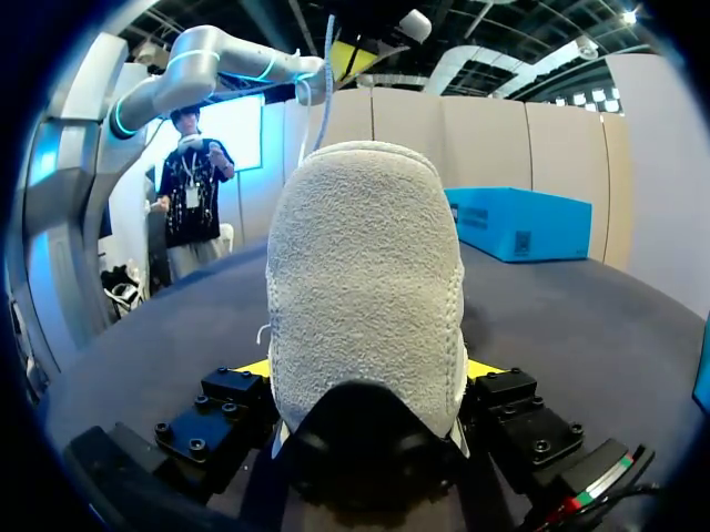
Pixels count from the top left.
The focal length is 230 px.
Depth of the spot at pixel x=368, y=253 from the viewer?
The distance between the lens and the spot at pixel x=368, y=253 is 7.2cm.
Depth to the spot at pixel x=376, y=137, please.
From the viewpoint of this photo, the spot at pixel x=376, y=137 is 168.4cm away.
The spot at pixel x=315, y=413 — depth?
Measured from the camera, the spot at pixel x=315, y=413 is 5.7cm away.
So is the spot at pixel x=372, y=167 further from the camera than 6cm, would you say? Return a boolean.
True
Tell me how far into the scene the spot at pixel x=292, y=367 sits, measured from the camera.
Along the camera's viewing axis, the spot at pixel x=292, y=367 is 7.0cm out.
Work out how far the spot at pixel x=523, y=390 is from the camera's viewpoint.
From where the picture was taken, the spot at pixel x=523, y=390 is about 6.7cm away.
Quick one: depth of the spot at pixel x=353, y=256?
From the viewpoint of this photo, the spot at pixel x=353, y=256 is 7.2cm away.
